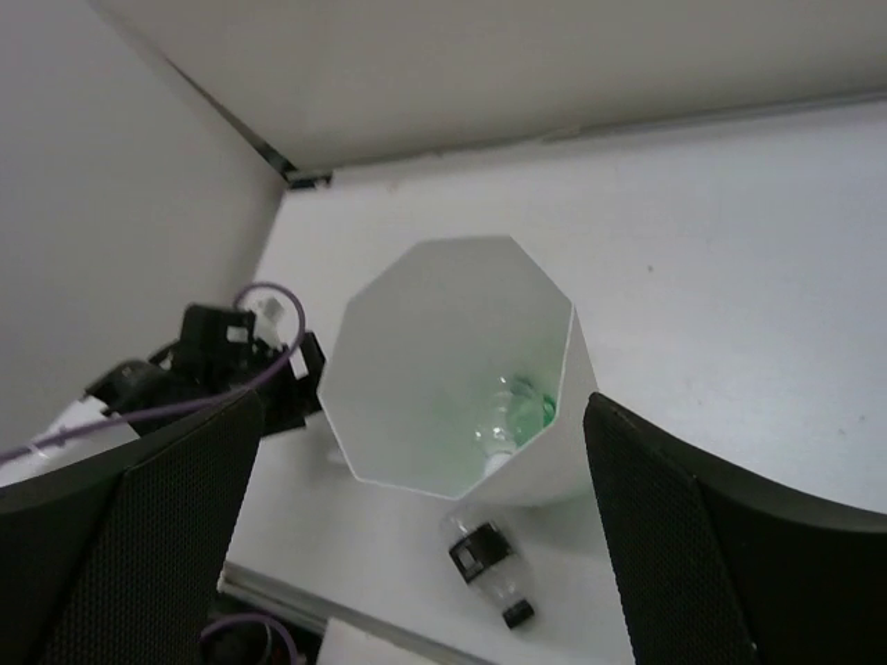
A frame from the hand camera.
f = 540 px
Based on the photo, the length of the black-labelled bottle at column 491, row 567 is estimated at 0.147 meters.
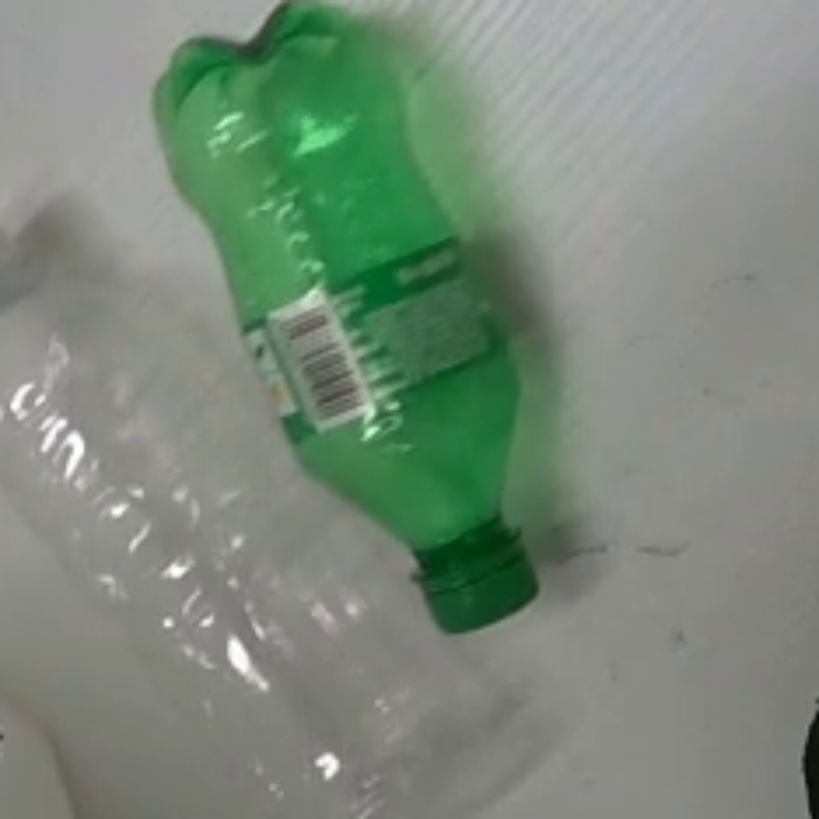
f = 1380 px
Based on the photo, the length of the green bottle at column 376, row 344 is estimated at 0.158 meters.
